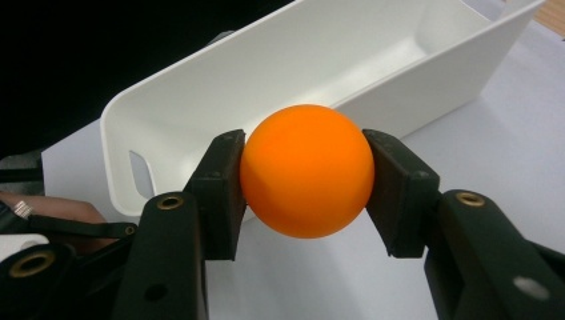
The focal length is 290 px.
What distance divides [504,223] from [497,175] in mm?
187

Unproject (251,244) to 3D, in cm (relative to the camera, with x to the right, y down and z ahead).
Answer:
(-2.5, 6.9, 23.4)

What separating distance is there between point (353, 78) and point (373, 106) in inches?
4.43

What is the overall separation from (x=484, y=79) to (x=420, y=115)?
0.055 m

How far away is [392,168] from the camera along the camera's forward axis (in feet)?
0.260

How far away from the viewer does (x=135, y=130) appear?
222 mm

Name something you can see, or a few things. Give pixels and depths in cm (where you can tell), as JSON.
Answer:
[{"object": "long white bin", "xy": [400, 86], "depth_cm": 17.1}, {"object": "orange ball", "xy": [307, 179]}]

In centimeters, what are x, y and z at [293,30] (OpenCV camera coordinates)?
(0.9, -9.9, 22.0)

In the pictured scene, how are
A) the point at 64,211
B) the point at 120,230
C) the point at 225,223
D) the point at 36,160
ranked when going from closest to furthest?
1. the point at 225,223
2. the point at 120,230
3. the point at 64,211
4. the point at 36,160

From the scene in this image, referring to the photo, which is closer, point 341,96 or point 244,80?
point 244,80

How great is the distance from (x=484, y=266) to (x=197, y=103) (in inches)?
8.83

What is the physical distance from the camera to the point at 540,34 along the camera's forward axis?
26.0 cm

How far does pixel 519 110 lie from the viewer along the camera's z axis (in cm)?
23.2

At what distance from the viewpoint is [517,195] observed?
0.204 m

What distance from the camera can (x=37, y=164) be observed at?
1.286 metres

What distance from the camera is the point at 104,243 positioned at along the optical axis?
17.8cm

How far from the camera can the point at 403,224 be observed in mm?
77

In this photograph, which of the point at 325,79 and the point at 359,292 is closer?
the point at 359,292
